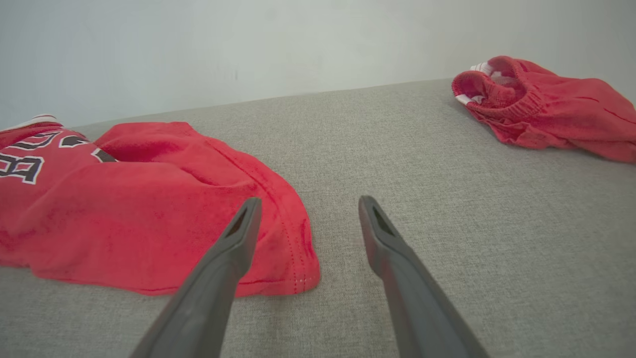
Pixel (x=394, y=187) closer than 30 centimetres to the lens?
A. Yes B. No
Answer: A
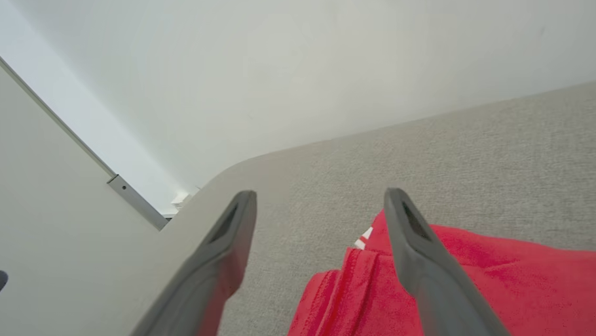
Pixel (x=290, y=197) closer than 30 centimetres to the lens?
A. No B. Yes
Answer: A
